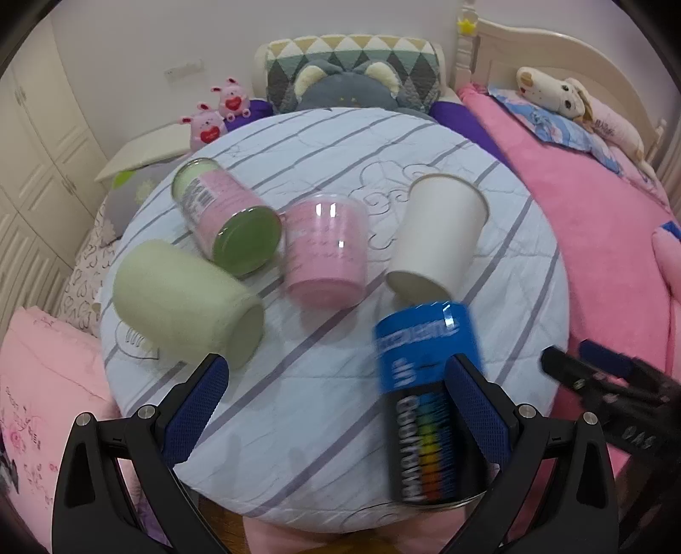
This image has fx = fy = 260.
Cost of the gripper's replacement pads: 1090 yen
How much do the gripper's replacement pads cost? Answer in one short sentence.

The replacement pads cost 1090 yen.

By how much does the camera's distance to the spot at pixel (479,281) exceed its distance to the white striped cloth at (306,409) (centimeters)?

Approximately 3.9cm

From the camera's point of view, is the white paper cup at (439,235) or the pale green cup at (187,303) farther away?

The white paper cup

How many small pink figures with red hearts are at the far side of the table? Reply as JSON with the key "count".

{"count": 2}

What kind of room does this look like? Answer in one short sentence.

It looks like a bedroom.

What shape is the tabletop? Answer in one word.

Round

